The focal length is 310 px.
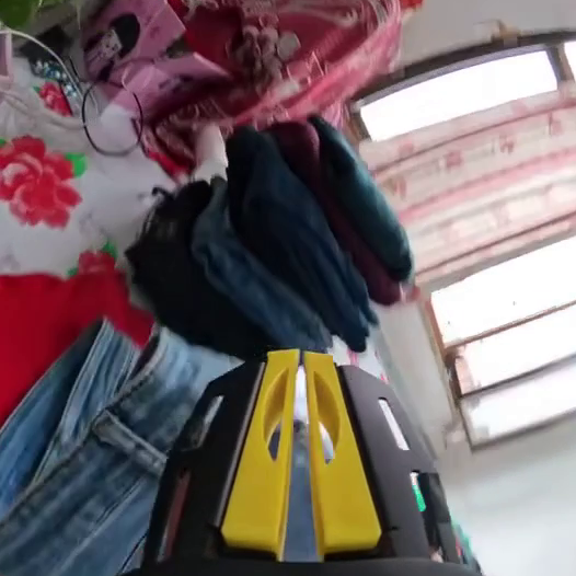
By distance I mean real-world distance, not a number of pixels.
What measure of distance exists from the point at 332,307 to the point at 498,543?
8.623 ft

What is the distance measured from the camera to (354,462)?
0.069 metres

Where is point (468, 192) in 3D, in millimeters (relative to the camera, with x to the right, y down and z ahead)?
(945, -555, 1468)

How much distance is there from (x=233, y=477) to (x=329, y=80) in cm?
88.0

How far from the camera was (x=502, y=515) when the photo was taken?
1.604 m

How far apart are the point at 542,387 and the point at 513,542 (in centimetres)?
136.0

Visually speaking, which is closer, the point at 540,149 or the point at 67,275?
the point at 67,275

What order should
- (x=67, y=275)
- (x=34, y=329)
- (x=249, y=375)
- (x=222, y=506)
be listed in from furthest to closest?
(x=67, y=275)
(x=34, y=329)
(x=249, y=375)
(x=222, y=506)

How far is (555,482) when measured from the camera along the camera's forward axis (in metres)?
1.504

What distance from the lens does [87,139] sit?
1.386ft

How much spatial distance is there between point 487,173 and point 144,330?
1.749 metres

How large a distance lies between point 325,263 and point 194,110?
0.469 meters

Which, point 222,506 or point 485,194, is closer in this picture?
point 222,506

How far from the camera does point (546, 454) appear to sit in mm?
1713

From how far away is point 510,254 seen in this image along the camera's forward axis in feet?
5.115

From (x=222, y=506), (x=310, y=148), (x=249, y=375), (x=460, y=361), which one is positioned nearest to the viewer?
(x=222, y=506)

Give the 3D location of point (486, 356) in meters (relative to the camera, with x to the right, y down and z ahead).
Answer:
(1.703, 0.519, 2.245)

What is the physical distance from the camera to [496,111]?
1.236 meters

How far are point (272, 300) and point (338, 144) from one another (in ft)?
0.805

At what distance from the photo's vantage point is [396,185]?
5.124 ft

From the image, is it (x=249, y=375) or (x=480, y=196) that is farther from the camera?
(x=480, y=196)

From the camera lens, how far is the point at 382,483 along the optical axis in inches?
2.44

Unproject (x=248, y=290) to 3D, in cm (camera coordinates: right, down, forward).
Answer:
(-5.6, 0.3, 43.3)
